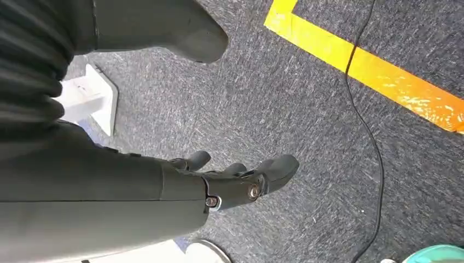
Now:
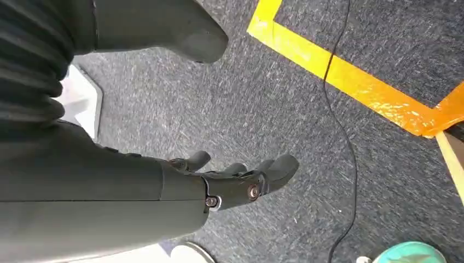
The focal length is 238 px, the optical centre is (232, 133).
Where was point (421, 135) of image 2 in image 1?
[455, 131]
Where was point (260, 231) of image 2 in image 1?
[277, 230]
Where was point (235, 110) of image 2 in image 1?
[251, 106]
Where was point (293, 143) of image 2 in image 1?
[312, 140]
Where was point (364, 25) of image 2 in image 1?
[392, 14]
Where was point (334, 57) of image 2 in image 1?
[357, 49]
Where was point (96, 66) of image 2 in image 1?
[112, 64]
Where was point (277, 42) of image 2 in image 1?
[296, 35]
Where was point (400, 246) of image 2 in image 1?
[429, 249]
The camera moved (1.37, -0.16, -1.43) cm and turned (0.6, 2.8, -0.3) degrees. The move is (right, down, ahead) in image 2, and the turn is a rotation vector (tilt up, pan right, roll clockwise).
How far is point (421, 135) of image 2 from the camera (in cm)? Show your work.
Match in image 1: (455, 131)
Lens distortion: small
With the camera's turn undone = (455, 131) rotated by (-0.6, -2.8, 0.3) degrees = (434, 135)
Shift in x = 434 - 421 = 13 px
Pixels from centre = 434 - 232 = 202 px
Depth = (focal length * move right - pixels from centre * move ahead) / shift = (238 * 1.37 - 202 * (-1.43)) / 13 = (326.06 - (-288.86)) / 13 = 614.92 / 13 = 47.3 cm
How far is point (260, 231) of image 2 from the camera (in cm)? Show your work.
Match in image 1: (277, 230)
Lens distortion: small
With the camera's turn undone = (277, 230) rotated by (-0.6, -2.8, 0.3) degrees = (265, 232)
Shift in x = 265 - 260 = 5 px, too small to triangulate
Estimated depth ~ 78.5 cm
